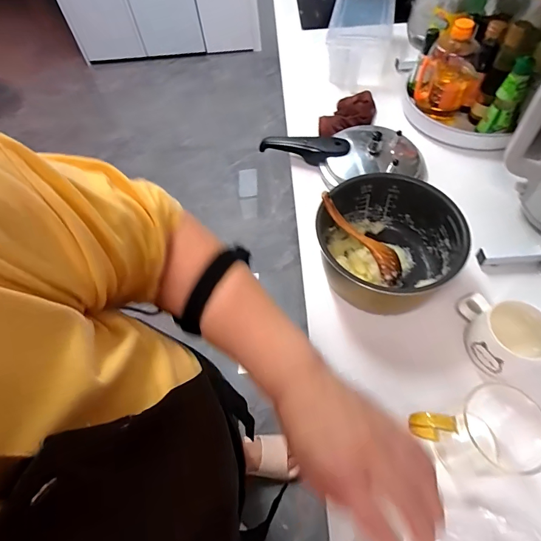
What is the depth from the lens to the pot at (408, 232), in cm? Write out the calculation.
Opposite edges: (316, 238), (471, 238)
Physical size across the view ≈ 23.6 cm
Size in the image = 471 − 316 = 155 px
Focal length ≈ 370 px
Depth = focal length × physical size / size in the image = 370 × 23.6 / 155 = 56.3 cm
